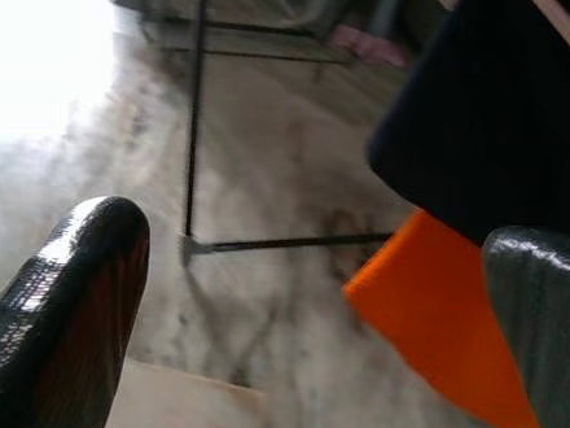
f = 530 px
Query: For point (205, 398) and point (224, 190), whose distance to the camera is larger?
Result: point (224, 190)
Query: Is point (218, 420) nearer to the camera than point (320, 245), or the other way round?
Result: point (218, 420)
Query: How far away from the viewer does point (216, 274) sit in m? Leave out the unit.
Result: 0.909
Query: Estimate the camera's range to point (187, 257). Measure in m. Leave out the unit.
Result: 0.895
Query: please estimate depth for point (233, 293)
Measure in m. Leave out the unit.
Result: 0.894
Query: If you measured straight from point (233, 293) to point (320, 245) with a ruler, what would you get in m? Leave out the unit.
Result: 0.211
